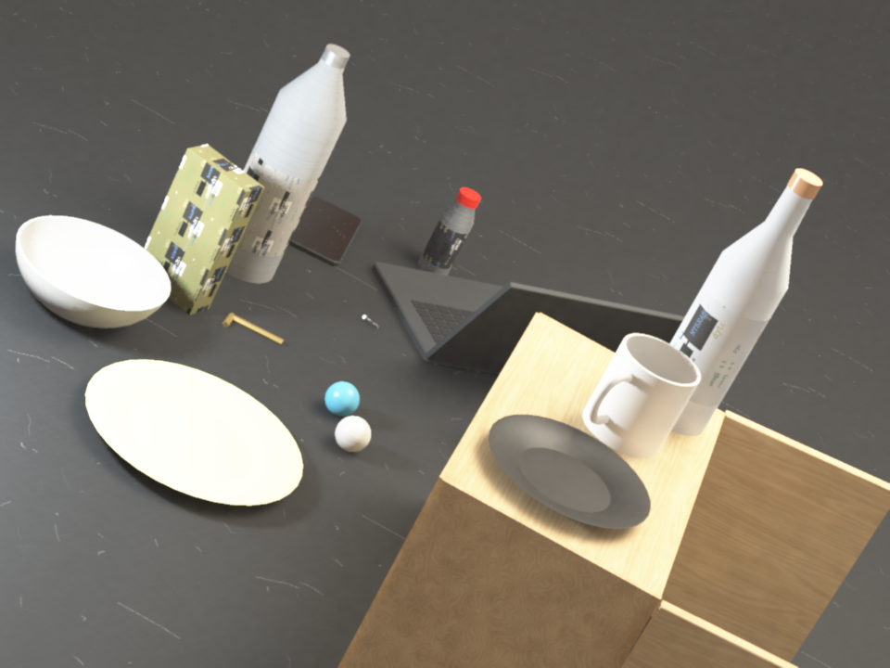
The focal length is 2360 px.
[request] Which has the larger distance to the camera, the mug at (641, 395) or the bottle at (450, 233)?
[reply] the bottle
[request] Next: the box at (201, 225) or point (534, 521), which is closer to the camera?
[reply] point (534, 521)
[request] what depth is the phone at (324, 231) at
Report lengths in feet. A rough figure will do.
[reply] 10 ft
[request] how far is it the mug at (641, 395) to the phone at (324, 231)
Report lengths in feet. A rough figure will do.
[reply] 3 ft
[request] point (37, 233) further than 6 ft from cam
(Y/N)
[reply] Y
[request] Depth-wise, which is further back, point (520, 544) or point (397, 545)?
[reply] point (397, 545)
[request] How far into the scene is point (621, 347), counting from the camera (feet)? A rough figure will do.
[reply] 8 ft
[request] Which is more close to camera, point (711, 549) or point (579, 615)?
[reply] point (579, 615)
